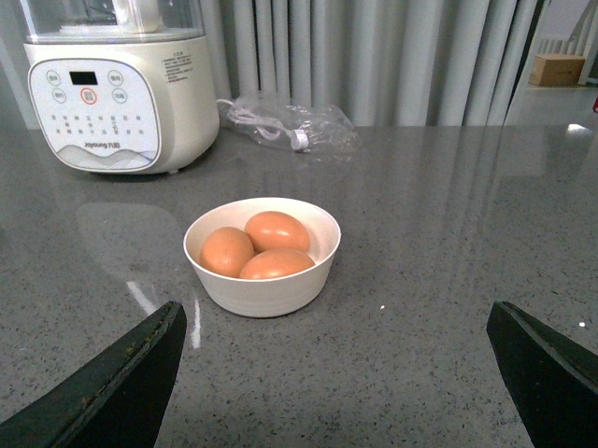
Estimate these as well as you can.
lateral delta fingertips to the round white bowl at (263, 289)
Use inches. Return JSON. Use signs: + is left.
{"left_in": 1.3}
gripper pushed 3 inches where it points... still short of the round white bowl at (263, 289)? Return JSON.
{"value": true}
